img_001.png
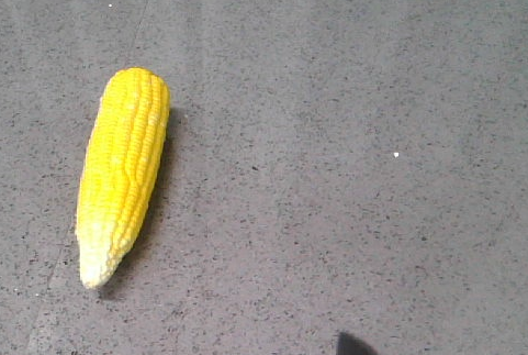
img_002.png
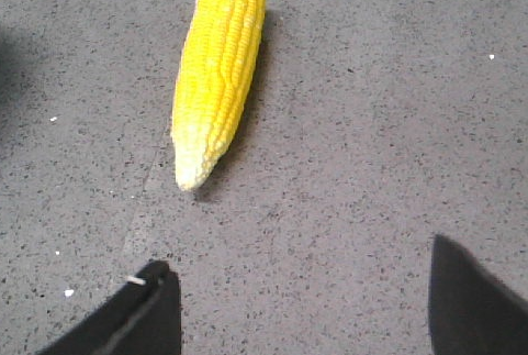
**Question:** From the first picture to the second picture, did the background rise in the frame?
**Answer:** yes

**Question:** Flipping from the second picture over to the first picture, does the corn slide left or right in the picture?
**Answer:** left

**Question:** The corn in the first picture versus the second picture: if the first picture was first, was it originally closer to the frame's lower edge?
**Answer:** yes

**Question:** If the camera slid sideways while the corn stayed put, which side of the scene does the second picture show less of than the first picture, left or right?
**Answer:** right

